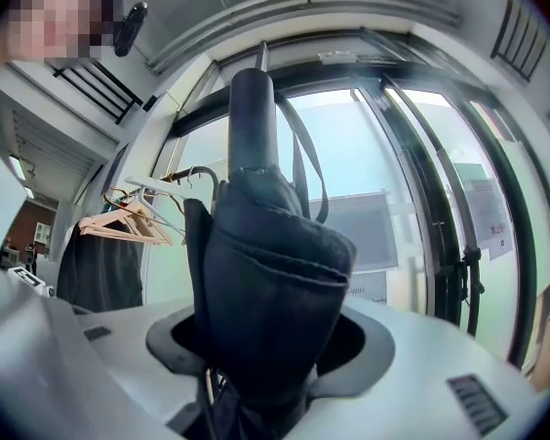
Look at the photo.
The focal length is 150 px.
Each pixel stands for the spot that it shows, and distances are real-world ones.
Straight-line distance, pixel <372, 241> to pixel <142, 187>: 68.1 cm.
Pixel <396, 149> is at a depth of 51.4 cm.
The distance from the camera to pixel <397, 278> comes out to 44.3 cm.
In this image, the depth of pixel <271, 272> is roughly 5.4 cm.
Relative to the camera, pixel <149, 105> sits at a depth of 98.8 cm.
The range from the camera to pixel <210, 86> is 163.8 cm.
